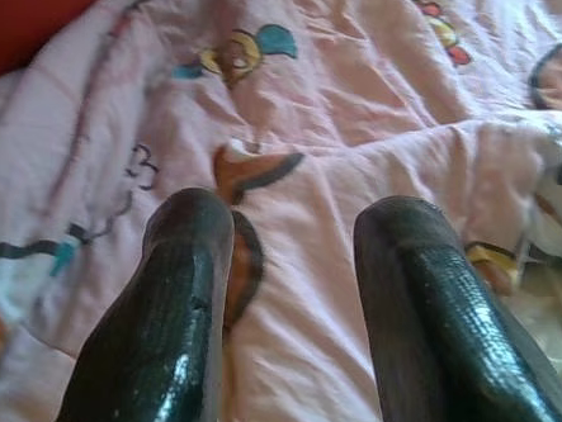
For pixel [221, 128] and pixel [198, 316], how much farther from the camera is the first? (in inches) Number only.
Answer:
16.0
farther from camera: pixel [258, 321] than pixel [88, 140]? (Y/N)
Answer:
N
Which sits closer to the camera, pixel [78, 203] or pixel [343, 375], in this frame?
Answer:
pixel [343, 375]
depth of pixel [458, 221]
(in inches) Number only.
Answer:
15.5
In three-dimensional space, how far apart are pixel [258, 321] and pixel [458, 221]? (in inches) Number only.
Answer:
7.0
